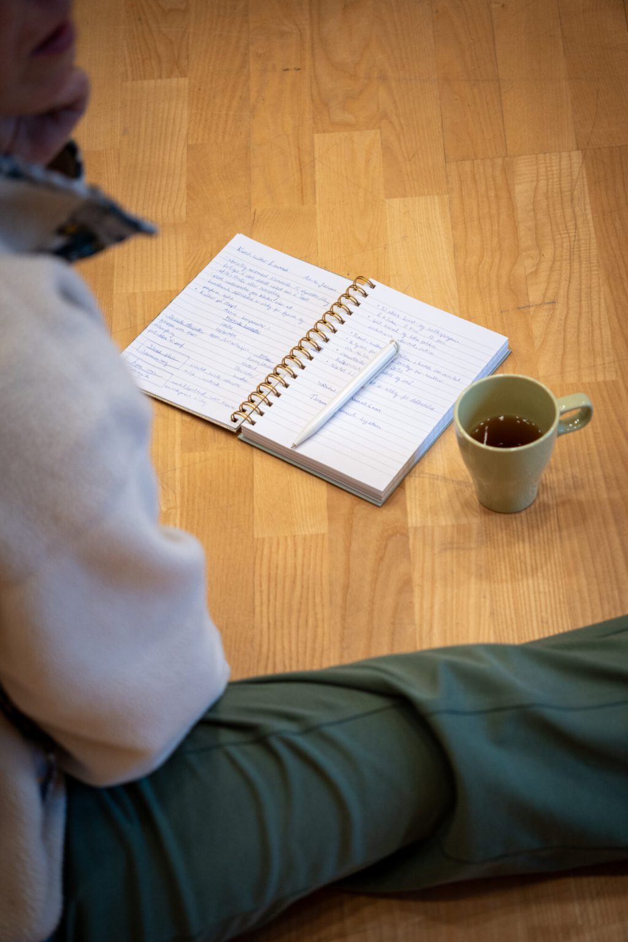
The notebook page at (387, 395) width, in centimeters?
Approx. 13.4 centimeters
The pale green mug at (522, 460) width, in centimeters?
Approx. 9.2 centimeters
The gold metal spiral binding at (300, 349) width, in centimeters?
Approx. 2.0 centimeters
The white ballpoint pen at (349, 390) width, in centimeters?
Approx. 1.2 centimeters
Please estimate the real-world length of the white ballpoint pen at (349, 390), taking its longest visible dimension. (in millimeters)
Approx. 135 millimeters
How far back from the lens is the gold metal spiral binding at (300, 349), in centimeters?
Approx. 142.7 centimeters
